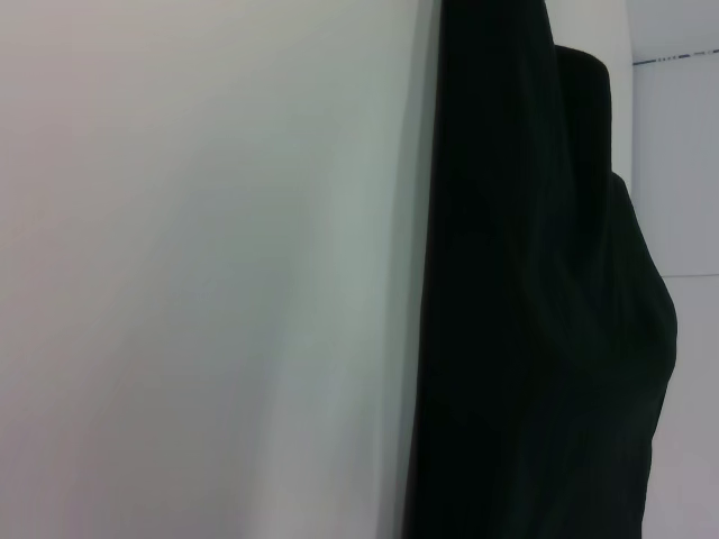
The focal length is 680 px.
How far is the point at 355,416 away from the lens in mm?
173

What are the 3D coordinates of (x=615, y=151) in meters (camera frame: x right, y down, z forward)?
(0.308, -0.145, 0.809)

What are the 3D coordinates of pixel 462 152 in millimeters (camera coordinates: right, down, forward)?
(39, -44, 245)

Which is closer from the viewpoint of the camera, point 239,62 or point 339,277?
point 239,62

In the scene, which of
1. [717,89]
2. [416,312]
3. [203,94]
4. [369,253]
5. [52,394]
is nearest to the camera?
[52,394]

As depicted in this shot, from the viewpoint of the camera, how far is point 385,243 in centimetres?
19.5

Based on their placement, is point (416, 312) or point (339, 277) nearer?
point (339, 277)

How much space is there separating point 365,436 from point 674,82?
106.0 centimetres

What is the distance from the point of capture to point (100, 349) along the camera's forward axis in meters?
0.101

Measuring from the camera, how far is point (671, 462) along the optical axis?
0.808 metres

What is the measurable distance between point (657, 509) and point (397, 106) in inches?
29.25

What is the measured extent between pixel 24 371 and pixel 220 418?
0.042m

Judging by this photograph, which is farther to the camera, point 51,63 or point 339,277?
point 339,277

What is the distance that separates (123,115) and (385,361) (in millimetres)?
108

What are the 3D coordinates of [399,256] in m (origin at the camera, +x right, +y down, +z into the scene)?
(0.014, -0.005, 0.203)

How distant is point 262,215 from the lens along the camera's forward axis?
0.139 metres

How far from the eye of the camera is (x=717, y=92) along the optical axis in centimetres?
101.5

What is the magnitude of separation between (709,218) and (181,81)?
967 millimetres

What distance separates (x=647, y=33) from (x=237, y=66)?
42.47 inches

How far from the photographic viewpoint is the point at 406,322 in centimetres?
20.6

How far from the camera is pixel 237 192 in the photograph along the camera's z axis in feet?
0.432

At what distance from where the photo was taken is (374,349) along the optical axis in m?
0.185

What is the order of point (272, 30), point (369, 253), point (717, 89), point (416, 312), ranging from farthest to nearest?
point (717, 89)
point (416, 312)
point (369, 253)
point (272, 30)
